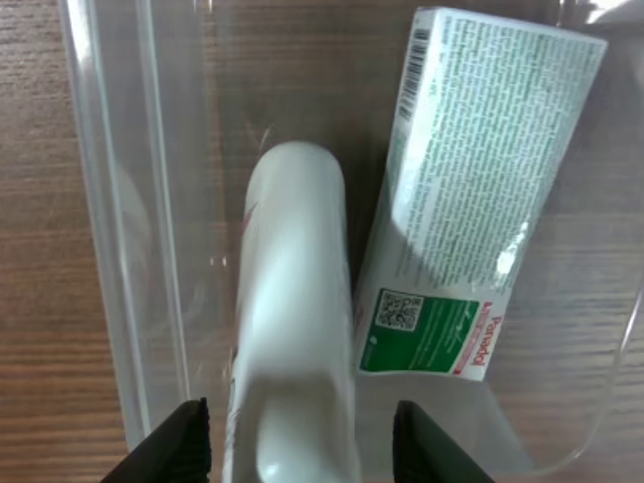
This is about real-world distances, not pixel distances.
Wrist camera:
Question: I'm wondering how far the point at (417, 134) is from the point at (636, 374).
Answer: Straight-line distance, the point at (636, 374) to the point at (417, 134): 0.168 m.

Question: I'm wondering how far the point at (385, 135) is from the point at (562, 377).
Answer: Straight-line distance, the point at (562, 377) to the point at (385, 135): 0.137 m.

Question: I'm wondering how far the point at (617, 237) is from the point at (142, 231).
Answer: Straight-line distance, the point at (142, 231) to the point at (617, 237): 0.183 m.

Question: Depth difference? the point at (636, 374) vs. the point at (624, 105).
Answer: The distance from the camera to the point at (636, 374) exceeds that to the point at (624, 105) by 0.048 m.

Question: Which one is deeper in the image, the point at (417, 134) or the point at (142, 231)?
Answer: Given the point at (142, 231) and the point at (417, 134), the farther one from the lens is the point at (142, 231).

Question: The point at (385, 135) is less than 0.07 m from camera, true? (yes/no)
Answer: no

Question: At what distance from the camera does the point at (617, 237) appear?
Answer: The point at (617, 237) is at a depth of 0.204 m.

Question: depth of the point at (562, 377)
Answer: The photo places the point at (562, 377) at a depth of 0.229 m.

